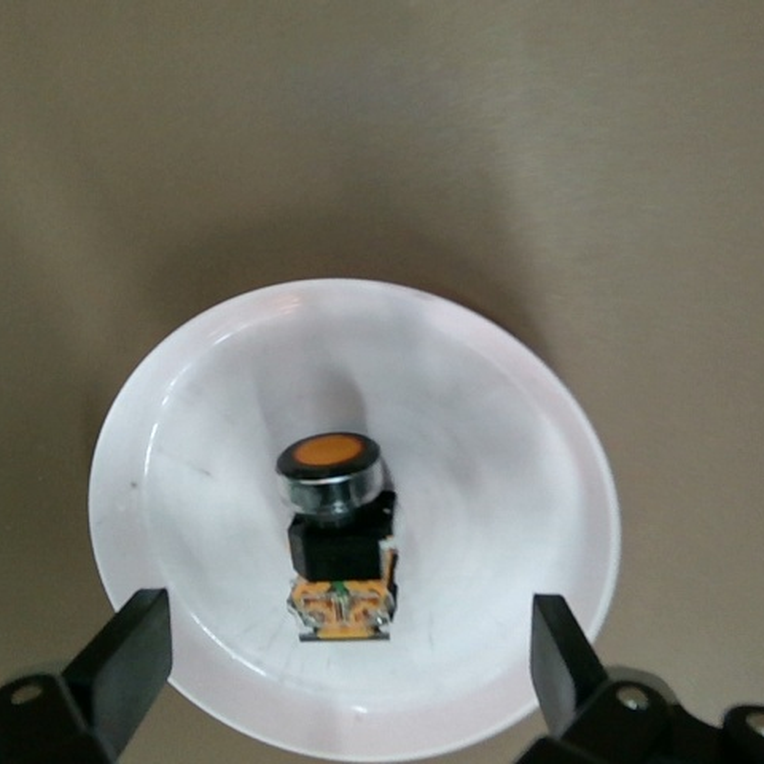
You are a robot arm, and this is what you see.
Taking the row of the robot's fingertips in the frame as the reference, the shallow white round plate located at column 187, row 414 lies above it.
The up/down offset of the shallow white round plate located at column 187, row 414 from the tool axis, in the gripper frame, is 43 mm up.
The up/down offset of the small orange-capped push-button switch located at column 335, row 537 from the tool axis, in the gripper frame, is 8 mm up.
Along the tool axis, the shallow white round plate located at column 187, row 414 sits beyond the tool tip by 59 mm.
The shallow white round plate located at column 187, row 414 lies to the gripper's left.
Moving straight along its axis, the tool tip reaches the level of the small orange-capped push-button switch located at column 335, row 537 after 32 mm.
